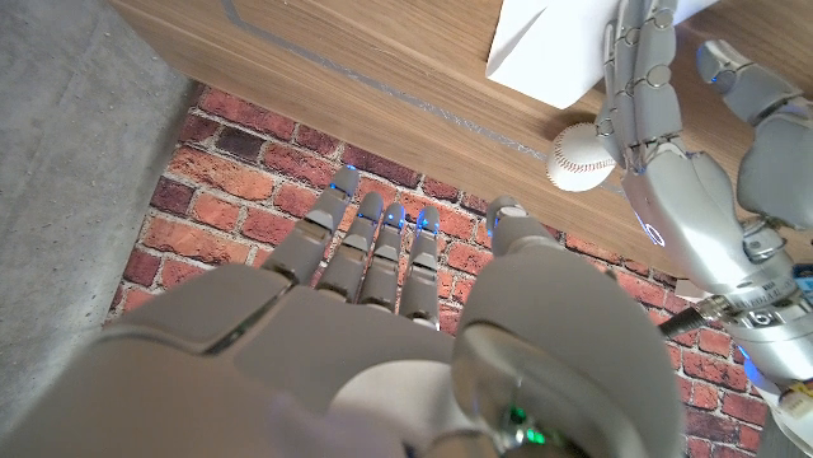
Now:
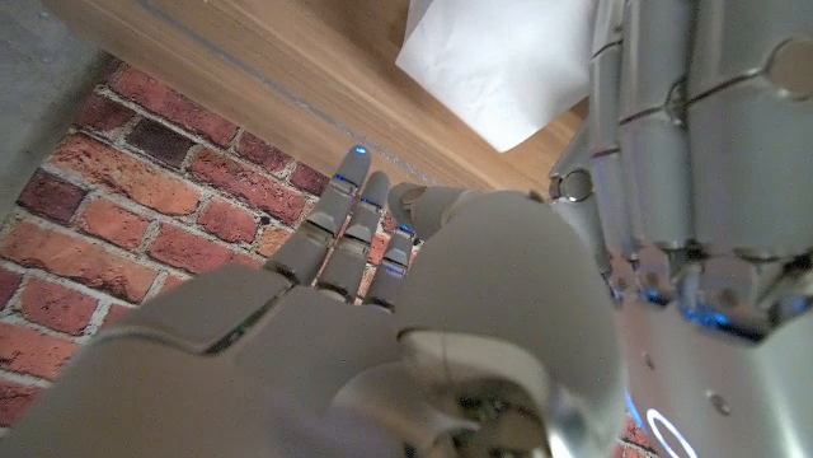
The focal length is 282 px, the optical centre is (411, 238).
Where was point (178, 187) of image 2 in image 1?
[257, 177]
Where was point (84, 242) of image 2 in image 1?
[197, 229]
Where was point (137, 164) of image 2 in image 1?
[226, 163]
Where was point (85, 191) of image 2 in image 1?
[193, 189]
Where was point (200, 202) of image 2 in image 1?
[274, 188]
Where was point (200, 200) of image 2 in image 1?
[274, 185]
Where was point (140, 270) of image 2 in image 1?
[237, 246]
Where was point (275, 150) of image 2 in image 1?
[326, 137]
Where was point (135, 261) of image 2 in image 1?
[233, 240]
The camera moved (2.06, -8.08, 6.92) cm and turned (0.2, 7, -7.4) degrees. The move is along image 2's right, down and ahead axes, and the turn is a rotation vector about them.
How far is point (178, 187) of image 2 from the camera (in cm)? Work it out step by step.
In image 1: (257, 177)
Lens distortion: small
Corrected for the turn = (257, 177) rotated by (-0.2, -7, 7.4) degrees = (219, 150)
Disparity in x = 219 - 178 = 41 px
Pixels from centre = 219 - 411 = -192 px
Depth = (focal length · move right - pixels from centre · move ahead) / disparity = (282 · 2.06 - (-192) · 6.92) / 41 = (580.92 - (-1328.64)) / 41 = 1909.56 / 41 = 46.6 cm
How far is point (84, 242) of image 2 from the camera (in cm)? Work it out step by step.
In image 1: (197, 229)
Lens distortion: small
Corrected for the turn = (197, 229) rotated by (-0.2, -7, 7.4) degrees = (140, 196)
Disparity in x = 140 - 84 = 56 px
Pixels from centre = 140 - 411 = -271 px
Depth = (focal length · move right - pixels from centre · move ahead) / disparity = (282 · 2.06 - (-271) · 6.92) / 56 = (580.92 - (-1875.32)) / 56 = 2456.24 / 56 = 43.9 cm
